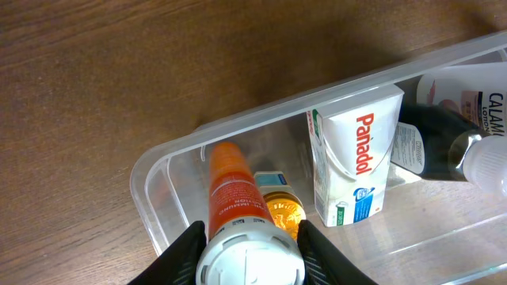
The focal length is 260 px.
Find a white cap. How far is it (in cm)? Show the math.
Position in the image: (485, 165)
Edges: (485, 138), (485, 189)
Apparent size = 189 - 138 = 51 px
Real size: about 2.6 cm
Distance = focal length * real size / apparent size = 260 * 2.6 / 51 = 13.3 cm
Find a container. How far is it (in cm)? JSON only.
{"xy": [432, 241], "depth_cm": 26.6}
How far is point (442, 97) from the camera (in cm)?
18.9
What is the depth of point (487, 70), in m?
0.158
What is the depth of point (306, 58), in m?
0.212
